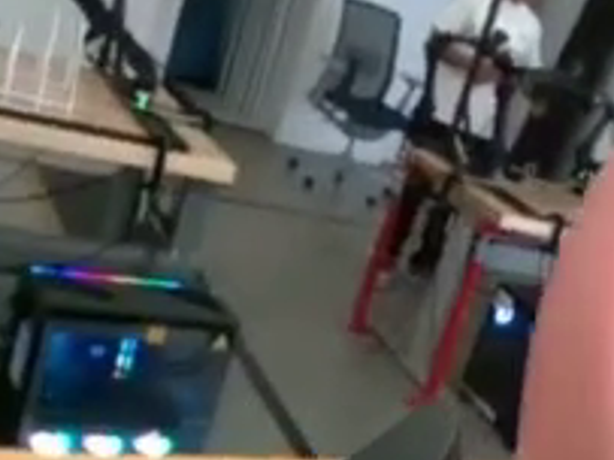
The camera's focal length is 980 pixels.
Between point (300, 334) and point (25, 355), the nearer to the camera turns out to be point (25, 355).
Measured in 3D, the distance from point (300, 334) to point (355, 425) is 0.7 m.
The distance between the lens and point (355, 425) is 3.2 m.
The scene depth at point (449, 222) is 3.6 m.
Point (346, 404) has a depth from the camera of 3.3 m.
